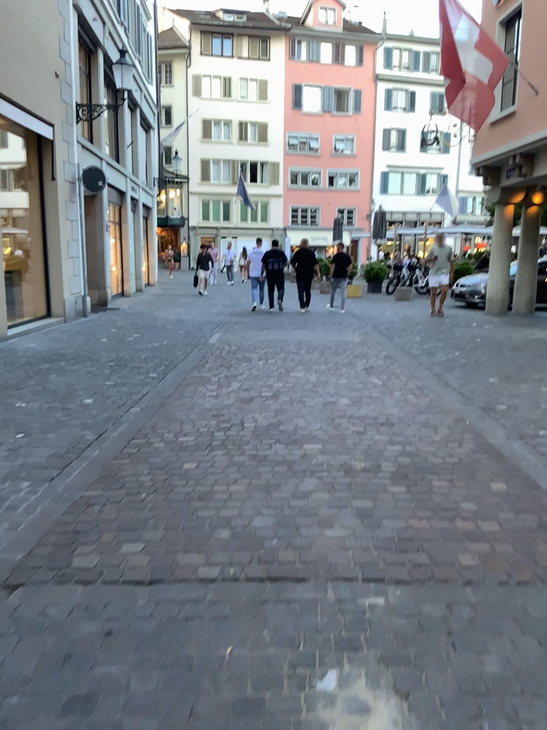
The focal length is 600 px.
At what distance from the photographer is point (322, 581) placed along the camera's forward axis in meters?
2.37

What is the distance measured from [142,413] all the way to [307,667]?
11.1 feet

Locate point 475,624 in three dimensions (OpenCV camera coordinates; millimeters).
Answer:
(703, 924, 2084)

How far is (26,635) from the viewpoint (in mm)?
2037

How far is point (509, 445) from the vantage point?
13.8 ft

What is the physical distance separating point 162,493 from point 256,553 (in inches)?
34.8

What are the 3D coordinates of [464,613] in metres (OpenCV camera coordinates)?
(0.69, 0.91, 2.16)

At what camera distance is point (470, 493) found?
10.8ft

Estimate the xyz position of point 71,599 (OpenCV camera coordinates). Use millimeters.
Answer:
(-754, 906, 2262)

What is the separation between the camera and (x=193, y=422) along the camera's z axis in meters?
4.70

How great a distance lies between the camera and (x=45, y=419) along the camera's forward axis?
4707mm

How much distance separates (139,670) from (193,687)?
0.19 metres

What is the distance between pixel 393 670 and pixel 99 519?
5.53ft

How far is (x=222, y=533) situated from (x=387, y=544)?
753mm

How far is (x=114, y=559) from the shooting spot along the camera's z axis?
257 cm

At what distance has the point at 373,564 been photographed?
2504 mm

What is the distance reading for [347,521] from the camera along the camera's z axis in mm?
2904
